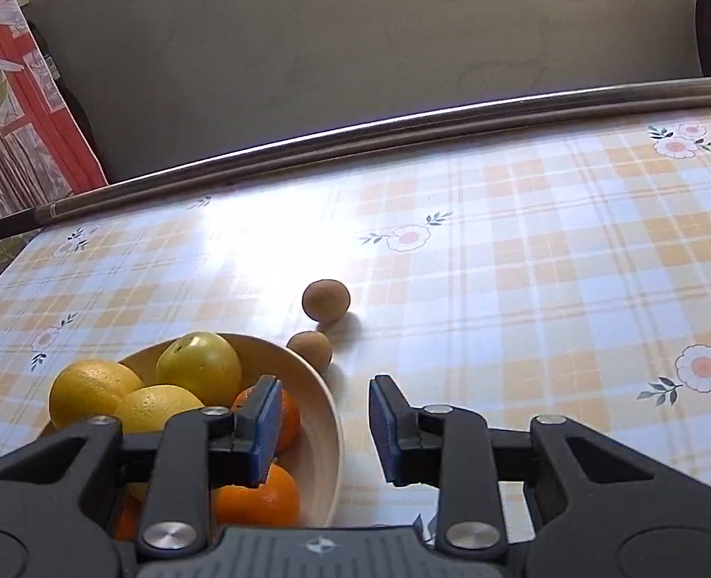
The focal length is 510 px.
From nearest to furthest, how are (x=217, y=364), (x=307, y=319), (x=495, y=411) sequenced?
(x=495, y=411) < (x=217, y=364) < (x=307, y=319)

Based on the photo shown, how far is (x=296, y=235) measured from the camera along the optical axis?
1.343 ft

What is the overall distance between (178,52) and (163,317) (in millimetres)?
1339

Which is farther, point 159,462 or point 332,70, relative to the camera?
point 332,70

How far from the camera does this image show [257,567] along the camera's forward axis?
5.2cm

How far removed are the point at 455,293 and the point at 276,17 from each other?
51.01 inches

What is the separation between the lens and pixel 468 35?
50.20 inches

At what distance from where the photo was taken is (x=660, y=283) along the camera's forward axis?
0.260 meters

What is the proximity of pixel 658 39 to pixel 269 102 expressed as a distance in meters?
1.194

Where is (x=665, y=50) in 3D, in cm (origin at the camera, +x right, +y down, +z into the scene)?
(90.9, -66.5, 117.8)

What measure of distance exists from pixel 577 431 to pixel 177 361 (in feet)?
0.715

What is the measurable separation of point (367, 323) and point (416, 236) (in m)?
0.087

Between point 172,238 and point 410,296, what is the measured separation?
10.38 inches

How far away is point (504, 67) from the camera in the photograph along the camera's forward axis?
1.318 metres

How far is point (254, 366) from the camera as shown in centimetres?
28.0

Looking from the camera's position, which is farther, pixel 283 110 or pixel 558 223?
pixel 283 110

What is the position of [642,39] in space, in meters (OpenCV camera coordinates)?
(0.832, -0.687, 1.175)

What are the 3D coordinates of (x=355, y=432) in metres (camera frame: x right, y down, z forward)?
(0.001, 0.071, 0.251)

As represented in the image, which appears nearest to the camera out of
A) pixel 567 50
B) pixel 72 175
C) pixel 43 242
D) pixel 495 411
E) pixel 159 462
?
pixel 159 462

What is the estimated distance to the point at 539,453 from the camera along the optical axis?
8.3cm

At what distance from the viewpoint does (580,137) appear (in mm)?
402

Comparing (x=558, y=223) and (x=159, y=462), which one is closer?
(x=159, y=462)

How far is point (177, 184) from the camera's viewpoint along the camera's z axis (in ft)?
1.781
